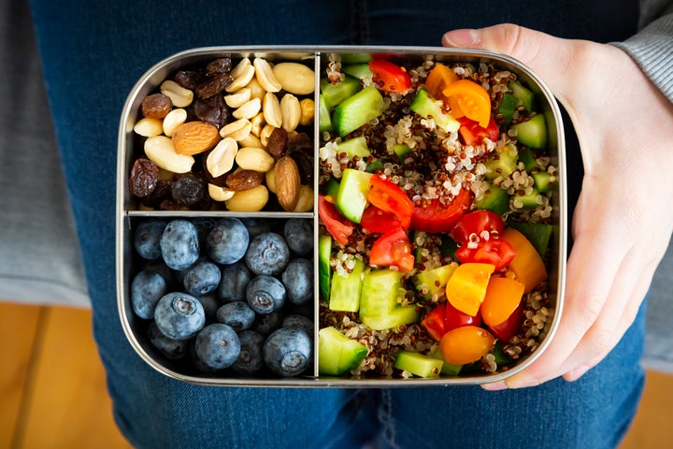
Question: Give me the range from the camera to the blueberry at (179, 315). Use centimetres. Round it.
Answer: Roughly 41 cm from the viewpoint.

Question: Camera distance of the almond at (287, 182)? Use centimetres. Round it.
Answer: 42 cm.

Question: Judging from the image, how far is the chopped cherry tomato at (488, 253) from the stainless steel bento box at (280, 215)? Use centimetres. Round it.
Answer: Somewhere around 9 cm.

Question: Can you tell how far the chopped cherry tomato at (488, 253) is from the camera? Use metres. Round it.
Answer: It's about 0.41 m away.

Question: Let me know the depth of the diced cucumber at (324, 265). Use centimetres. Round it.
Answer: The diced cucumber at (324, 265) sits about 42 cm away.

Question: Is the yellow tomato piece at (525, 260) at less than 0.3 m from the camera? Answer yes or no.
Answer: No.

